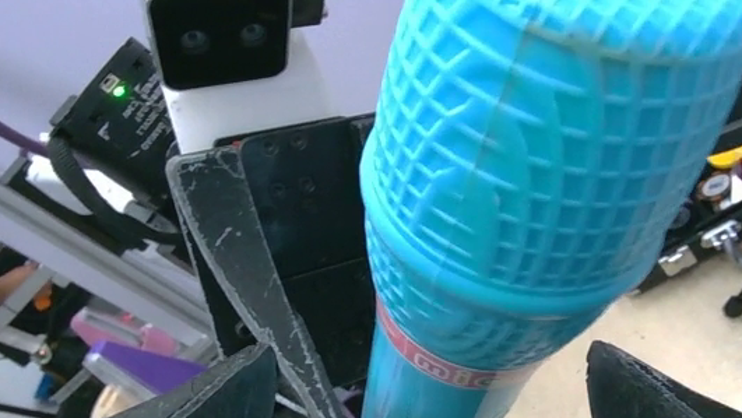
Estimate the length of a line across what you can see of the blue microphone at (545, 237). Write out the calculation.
True size: about 4.6 cm
Endpoints: (360, 180), (649, 270)
Size in the image = sqrt((649 - 360)^2 + (270 - 180)^2) = 303 px
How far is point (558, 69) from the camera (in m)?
0.067
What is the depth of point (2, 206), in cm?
82.7
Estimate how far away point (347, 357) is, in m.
0.237
